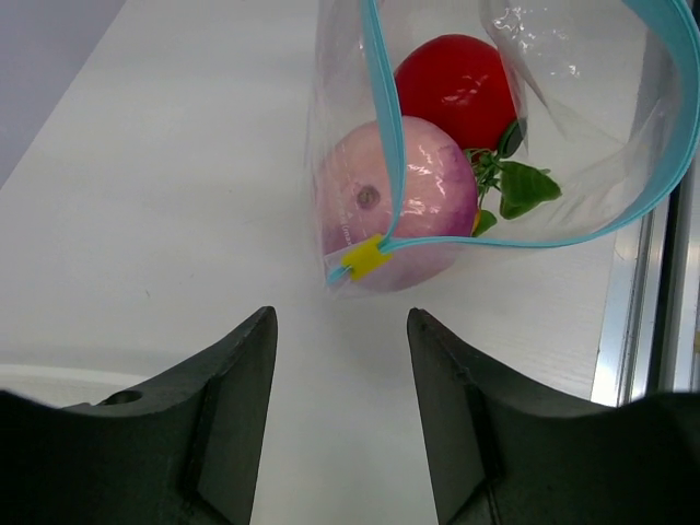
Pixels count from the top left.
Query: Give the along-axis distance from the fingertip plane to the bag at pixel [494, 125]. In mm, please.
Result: 121 mm
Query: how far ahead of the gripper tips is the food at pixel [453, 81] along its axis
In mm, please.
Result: 133 mm
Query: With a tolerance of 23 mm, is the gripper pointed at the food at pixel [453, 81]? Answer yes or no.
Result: no
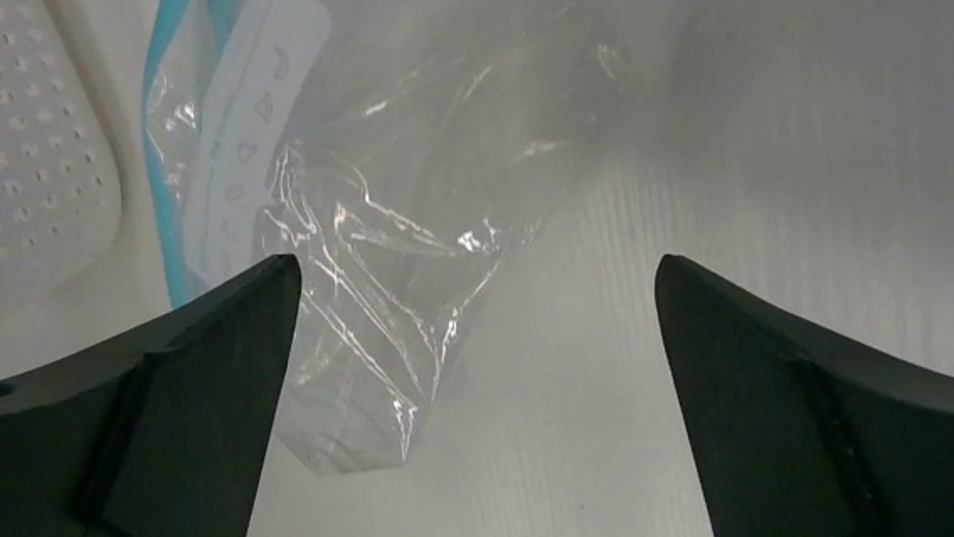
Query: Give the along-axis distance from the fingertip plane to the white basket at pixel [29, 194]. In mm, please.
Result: 85 mm
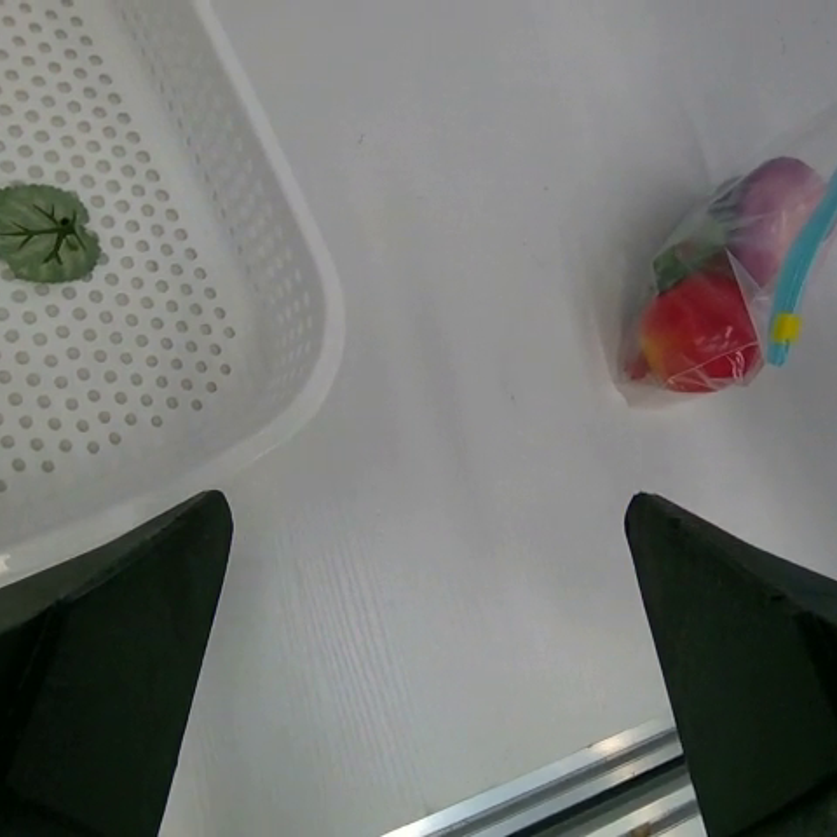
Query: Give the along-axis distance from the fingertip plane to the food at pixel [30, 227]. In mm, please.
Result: 209 mm
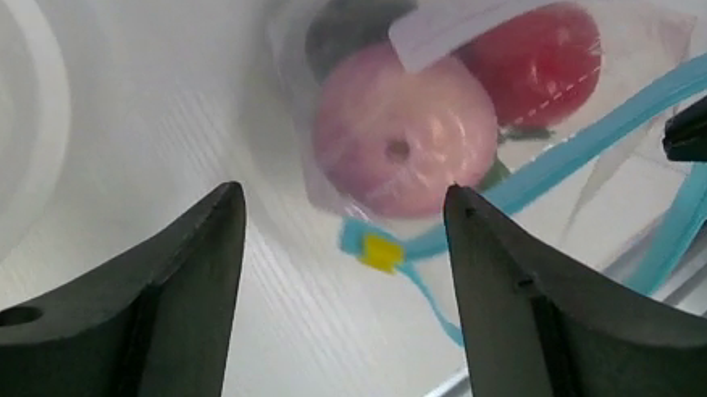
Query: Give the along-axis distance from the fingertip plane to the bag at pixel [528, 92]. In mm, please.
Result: 123 mm
